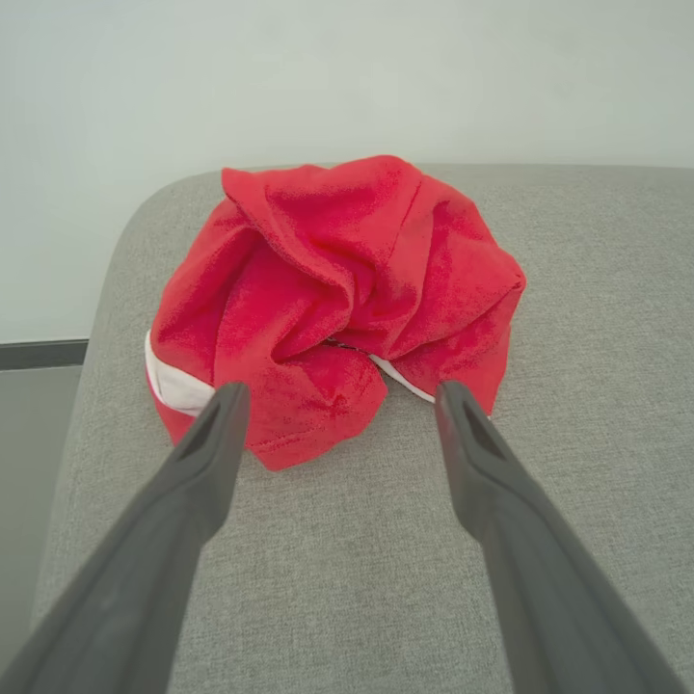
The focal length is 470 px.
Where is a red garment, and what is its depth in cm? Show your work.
Pixel: (348, 268)
Edges: (152, 328), (520, 296)
Size in pixels = sqrt((520 - 152)^2 + (328 - 296)^2) = 369 px
True size: about 13.7 cm
Distance from the camera = focal length * true size / size in pixels = 470 * 13.7 / 369 = 17.4 cm
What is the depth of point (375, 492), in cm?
19.3
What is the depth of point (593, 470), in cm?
20.0
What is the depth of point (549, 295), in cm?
25.0
